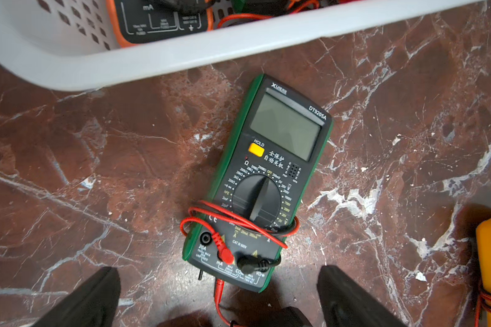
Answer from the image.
Pushing the basket at (243, 43) to the green multimeter at (260, 183) moves it, in depth from the camera, farther
Vertical direction in the photo, the basket at (243, 43) to the green multimeter at (260, 183): down.
Judged by distance to the camera, the looped leads at (231, 215) versus the basket at (243, 43) is farther.
To come in line with the gripper, the green multimeter at (260, 183) has to travel across the image to the left.
Horizontally, the gripper falls on this side of the looped leads at (231, 215) in the photo: left
The vertical direction in the picture that takes the looped leads at (231, 215) to the basket at (243, 43) is up.
Side of the gripper the basket at (243, 43) is on (as seen in the image): right
